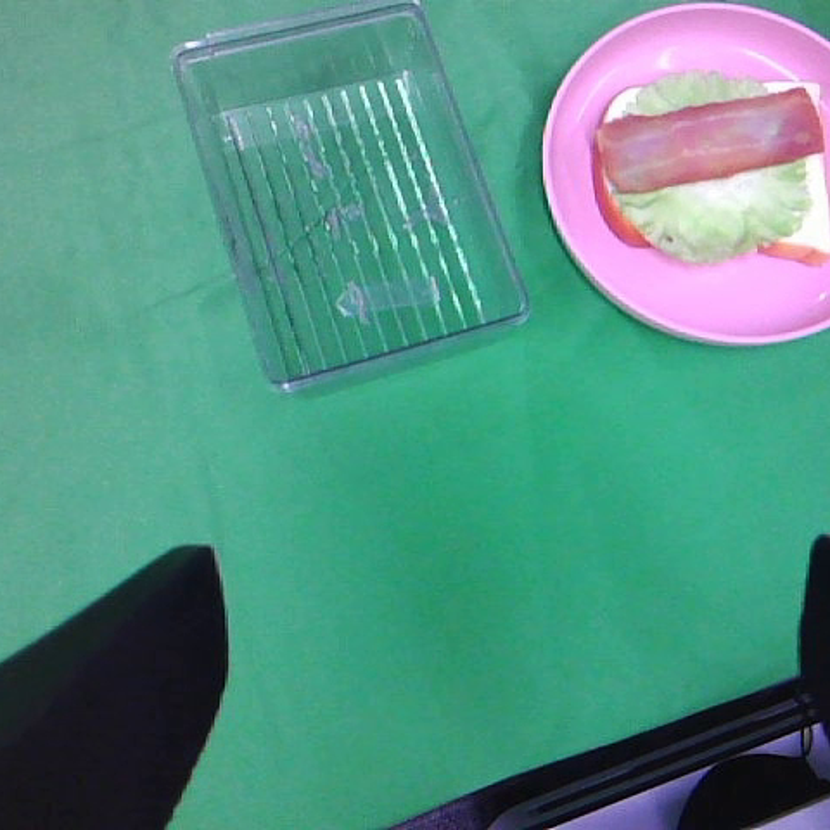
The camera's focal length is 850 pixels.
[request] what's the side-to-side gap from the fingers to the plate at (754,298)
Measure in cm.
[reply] 14.3 cm to the right
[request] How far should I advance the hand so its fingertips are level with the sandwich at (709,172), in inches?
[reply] about 15.0 in
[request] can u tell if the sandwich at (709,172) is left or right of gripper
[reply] right
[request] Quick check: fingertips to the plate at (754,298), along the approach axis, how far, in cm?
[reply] about 36.6 cm
